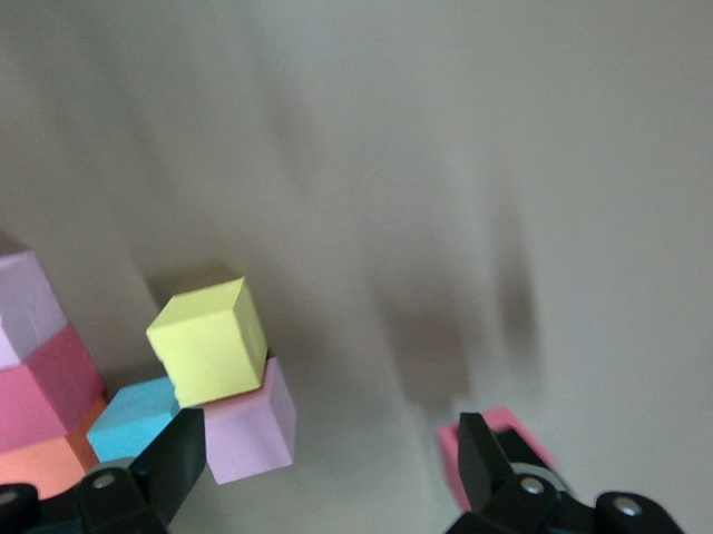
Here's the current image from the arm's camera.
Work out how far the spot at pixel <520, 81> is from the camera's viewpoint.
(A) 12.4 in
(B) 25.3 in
(A) 12.4 in
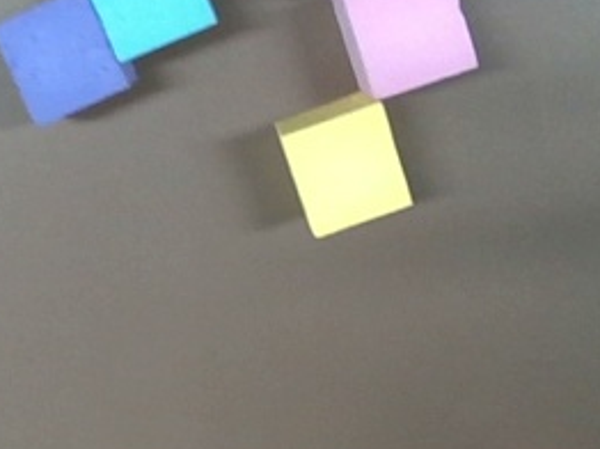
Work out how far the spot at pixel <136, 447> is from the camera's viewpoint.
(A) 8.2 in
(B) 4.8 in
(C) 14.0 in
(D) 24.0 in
(D) 24.0 in
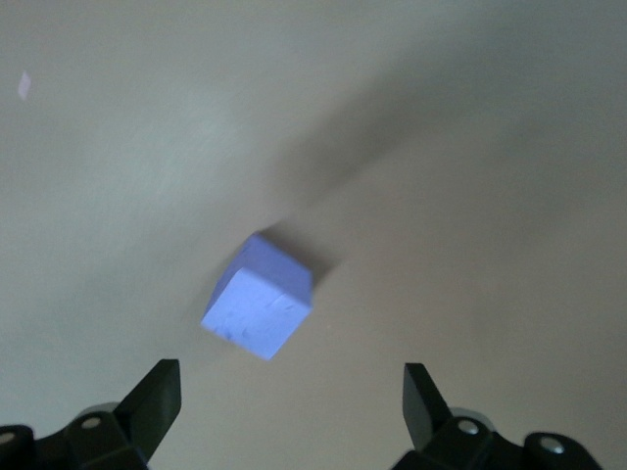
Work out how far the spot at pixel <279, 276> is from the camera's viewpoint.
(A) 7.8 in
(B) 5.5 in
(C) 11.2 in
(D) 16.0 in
(C) 11.2 in
